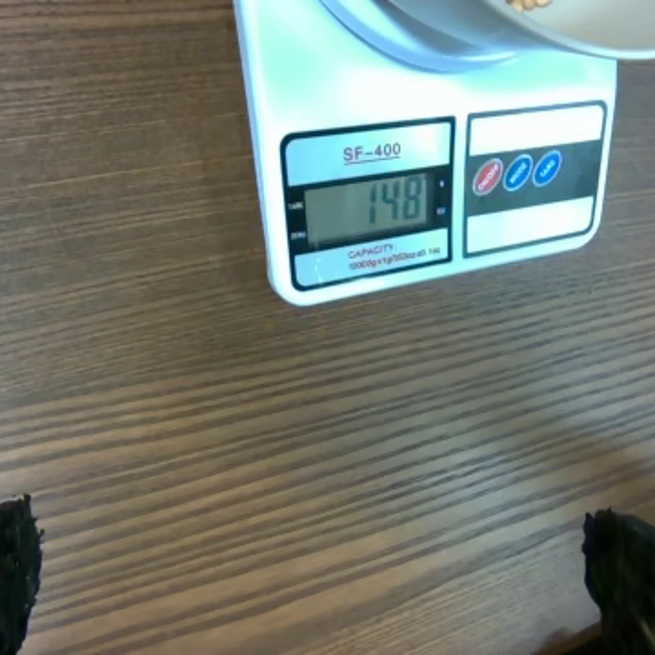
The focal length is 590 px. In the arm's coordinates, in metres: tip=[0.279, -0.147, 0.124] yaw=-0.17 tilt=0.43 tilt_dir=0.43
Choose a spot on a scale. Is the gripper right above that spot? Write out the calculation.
Scale: at (432, 137)
Spot straight below the gripper: (196, 341)
Error right in the image ≈ 0.083 m
Error up in the image ≈ 0.075 m
Image right, in the arm's axes = (cos(yaw), sin(yaw)) = (cos(-0.17), sin(-0.17)) = (0.986, -0.169)
Image up, in the arm's axes = (-sin(yaw), cos(yaw)) = (0.169, 0.986)
Move = error right * image right + error up * image up = 0.083 * (0.986, -0.169) + 0.075 * (0.169, 0.986) = (0.095, 0.060) m
Goal = tip + move = (0.279, -0.147) + (0.095, 0.060) = (0.374, -0.087) m
Distance to move = sqrt(0.095^2 + 0.060^2) = 0.112 m
Lined up (within 0.02 m)? 0.112 >= 0.02, so no
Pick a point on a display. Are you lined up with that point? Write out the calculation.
Display: at (355, 210)
Spot straight below the gripper: (196, 341)
Error right in the image ≈ 0.055 m
Error up in the image ≈ 0.049 m
Image right, in the arm's axes = (cos(yaw), sin(yaw)) = (cos(-0.17), sin(-0.17)) = (0.986, -0.169)
Image up, in the arm's axes = (-sin(yaw), cos(yaw)) = (0.169, 0.986)
Move = error right * image right + error up * image up = 0.055 * (0.986, -0.169) + 0.049 * (0.169, 0.986) = (0.063, 0.039) m
Goal = tip + move = (0.279, -0.147) + (0.063, 0.039) = (0.342, -0.108) m
Distance to move = sqrt(0.063^2 + 0.039^2) = 0.074 m
Lined up (within 0.02 m)? 0.074 >= 0.02, so no
